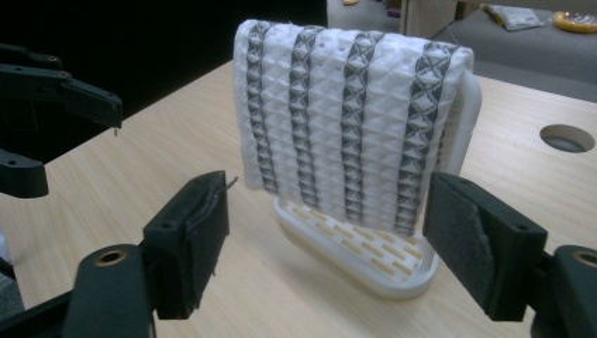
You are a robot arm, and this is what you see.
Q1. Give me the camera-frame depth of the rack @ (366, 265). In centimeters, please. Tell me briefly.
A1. The rack @ (366, 265) sits about 25.0 cm away.

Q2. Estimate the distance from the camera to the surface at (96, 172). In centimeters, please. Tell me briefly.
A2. I'd say 42.9 cm.

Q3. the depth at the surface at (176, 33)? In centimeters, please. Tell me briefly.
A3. I'd say 118.6 cm.

